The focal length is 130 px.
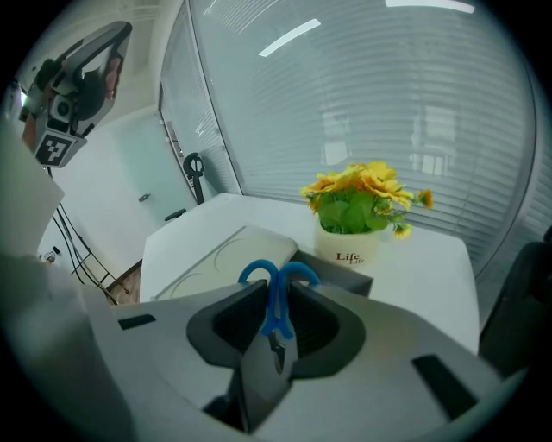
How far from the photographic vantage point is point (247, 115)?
0.418 m

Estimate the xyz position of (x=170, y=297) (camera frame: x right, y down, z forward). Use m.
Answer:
(-0.173, 0.127, 0.158)

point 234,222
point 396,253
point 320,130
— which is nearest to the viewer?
point 396,253

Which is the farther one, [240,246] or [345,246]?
[240,246]

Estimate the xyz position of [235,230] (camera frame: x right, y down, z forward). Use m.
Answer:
(-0.138, 0.038, 0.421)

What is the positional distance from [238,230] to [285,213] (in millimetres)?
203

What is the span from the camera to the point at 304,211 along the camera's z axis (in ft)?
1.332

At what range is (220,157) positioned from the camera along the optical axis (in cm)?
67.9

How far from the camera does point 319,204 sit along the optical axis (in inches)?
7.99

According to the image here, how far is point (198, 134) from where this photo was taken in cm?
71.8

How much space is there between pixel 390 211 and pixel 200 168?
115.7cm

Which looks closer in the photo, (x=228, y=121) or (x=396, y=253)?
(x=396, y=253)

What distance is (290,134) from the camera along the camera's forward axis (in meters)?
0.363

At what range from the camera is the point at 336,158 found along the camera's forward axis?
31.7 cm

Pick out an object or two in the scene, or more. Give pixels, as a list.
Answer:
- scissors (278, 278)

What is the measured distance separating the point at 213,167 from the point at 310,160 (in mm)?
710

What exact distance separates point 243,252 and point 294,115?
39.0 cm

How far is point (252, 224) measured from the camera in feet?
1.405
